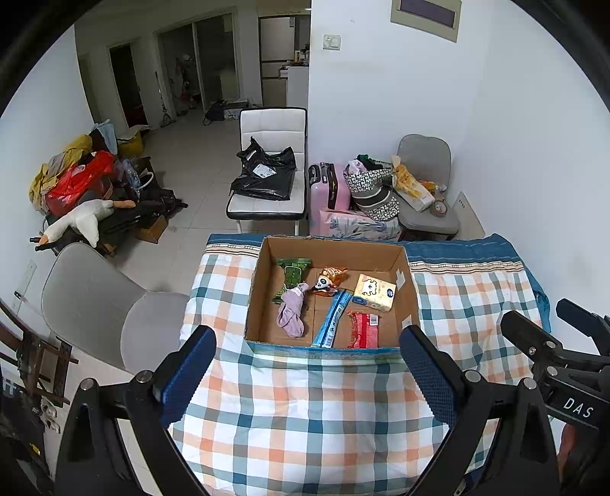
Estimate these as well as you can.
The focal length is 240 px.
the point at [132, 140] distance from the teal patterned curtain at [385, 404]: Not in the image
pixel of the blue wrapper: [331, 324]
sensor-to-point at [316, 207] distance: 131 centimetres
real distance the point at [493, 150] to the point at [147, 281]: 230 centimetres
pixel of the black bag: [266, 176]
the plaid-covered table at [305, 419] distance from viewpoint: 38 centimetres
